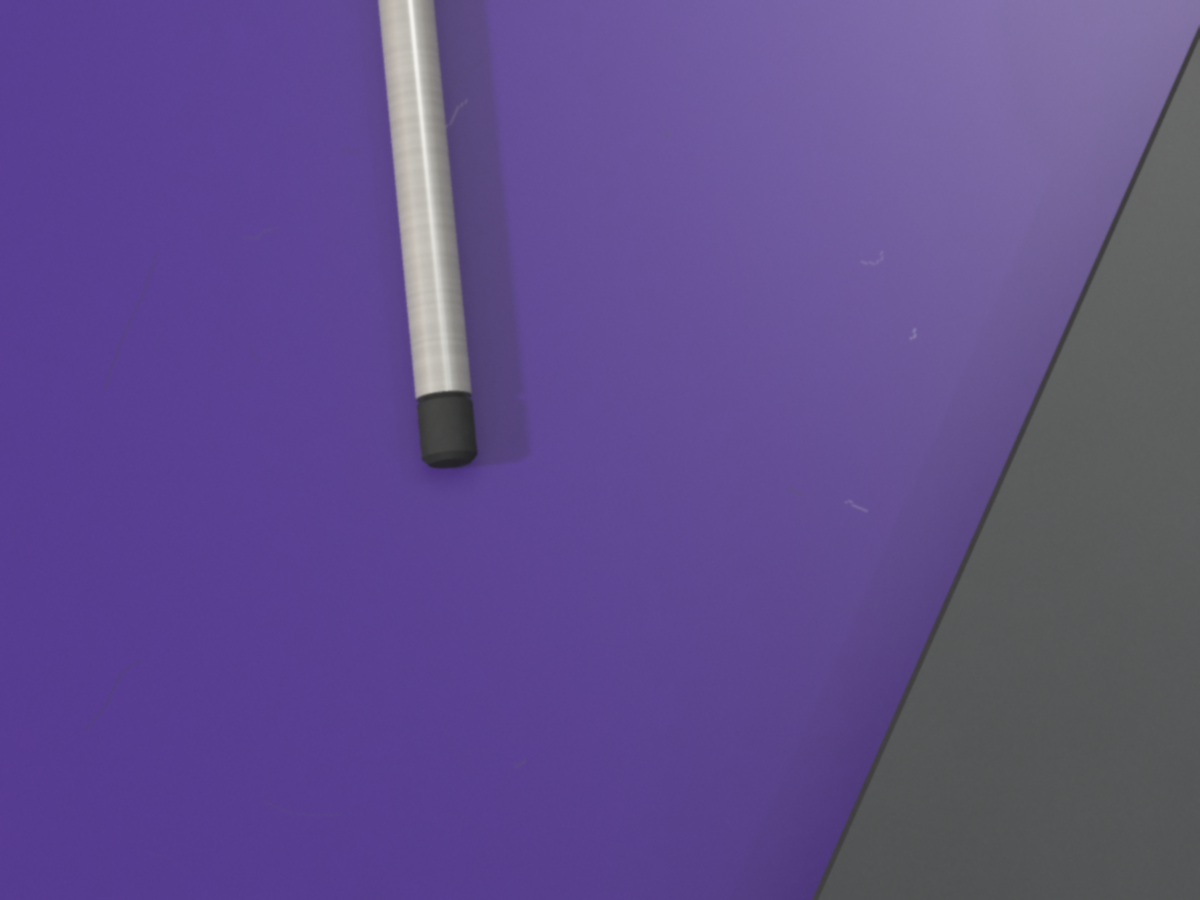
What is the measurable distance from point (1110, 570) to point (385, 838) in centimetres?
11.4

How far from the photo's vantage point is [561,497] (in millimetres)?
777

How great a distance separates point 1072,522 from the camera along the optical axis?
744mm

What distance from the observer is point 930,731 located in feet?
2.421

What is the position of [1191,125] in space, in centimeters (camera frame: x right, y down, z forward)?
(8.6, -4.7, 75.7)

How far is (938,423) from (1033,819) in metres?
0.072

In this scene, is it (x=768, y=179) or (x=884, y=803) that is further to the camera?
(x=768, y=179)

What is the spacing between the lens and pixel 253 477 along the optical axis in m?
0.777

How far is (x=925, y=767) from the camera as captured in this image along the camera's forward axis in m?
0.737

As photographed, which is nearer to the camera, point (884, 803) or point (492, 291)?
point (884, 803)

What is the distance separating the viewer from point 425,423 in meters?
0.772

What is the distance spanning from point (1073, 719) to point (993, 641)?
0.052 feet

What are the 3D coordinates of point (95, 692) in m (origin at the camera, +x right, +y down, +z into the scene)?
(-0.074, 0.036, 0.770)

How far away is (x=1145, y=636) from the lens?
2.431 feet

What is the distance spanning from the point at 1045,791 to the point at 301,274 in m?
0.139

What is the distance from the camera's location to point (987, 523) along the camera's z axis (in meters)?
0.744

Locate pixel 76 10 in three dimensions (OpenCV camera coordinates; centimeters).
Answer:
(-7.9, -6.7, 79.3)

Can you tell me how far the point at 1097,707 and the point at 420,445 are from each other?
0.359ft

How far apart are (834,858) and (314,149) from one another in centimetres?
13.9

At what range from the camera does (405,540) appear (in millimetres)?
775
